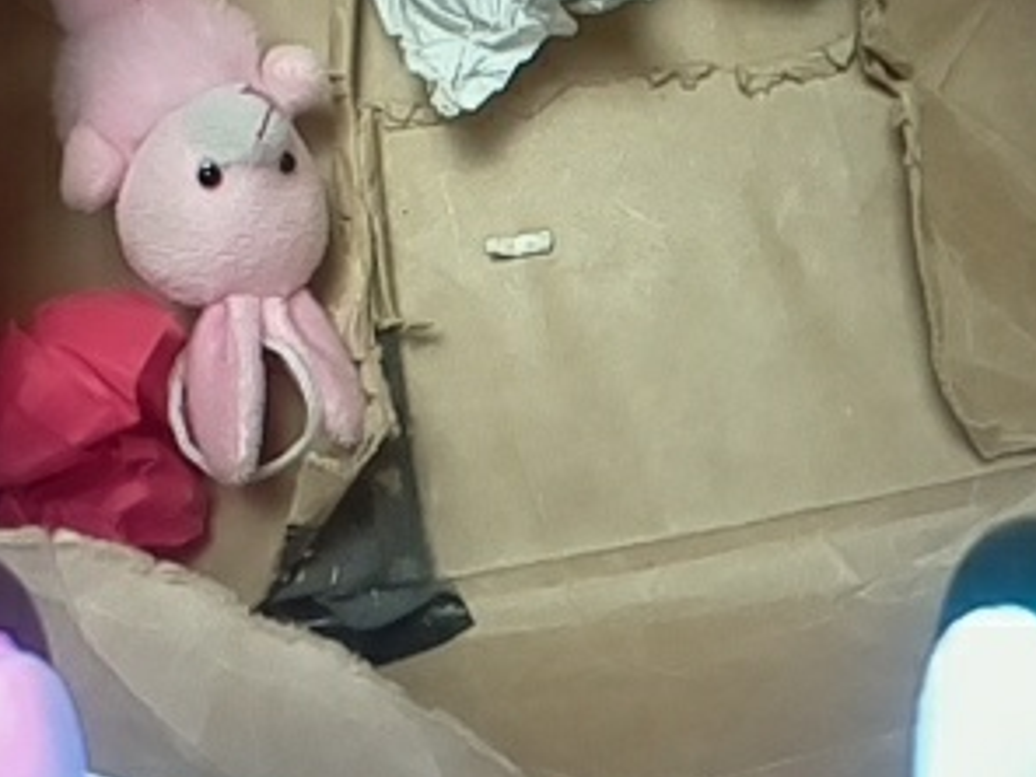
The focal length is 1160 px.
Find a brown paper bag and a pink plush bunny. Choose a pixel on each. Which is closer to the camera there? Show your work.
Brown paper bag: pixel (936, 225), depth ≈ 22.6 cm
Pink plush bunny: pixel (176, 120), depth ≈ 20.4 cm
Depths: 20.4 < 22.6
Closer to the camera: pink plush bunny
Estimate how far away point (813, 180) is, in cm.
23.3
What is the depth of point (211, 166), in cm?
20.2
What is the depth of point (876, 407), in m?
0.222
